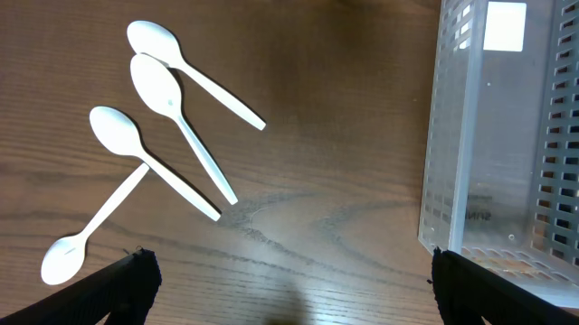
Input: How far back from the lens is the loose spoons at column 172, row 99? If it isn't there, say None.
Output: As far as I can tell, the loose spoons at column 172, row 99 are 285 millimeters from the camera.
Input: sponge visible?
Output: No.
